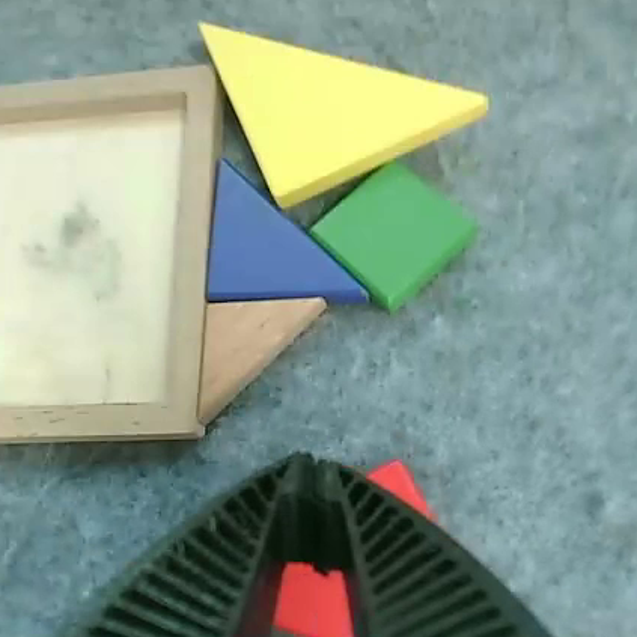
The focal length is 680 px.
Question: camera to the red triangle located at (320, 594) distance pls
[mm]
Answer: Depth: 171 mm.

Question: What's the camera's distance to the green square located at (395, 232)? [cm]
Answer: Around 19.3 cm.

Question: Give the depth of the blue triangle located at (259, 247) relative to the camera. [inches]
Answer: Maybe 7.8 in.

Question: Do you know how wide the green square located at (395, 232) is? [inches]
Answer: Around 1.4 in across.

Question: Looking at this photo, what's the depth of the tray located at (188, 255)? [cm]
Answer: Close to 20.1 cm.

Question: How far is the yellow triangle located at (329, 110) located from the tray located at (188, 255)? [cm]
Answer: Roughly 5.9 cm.

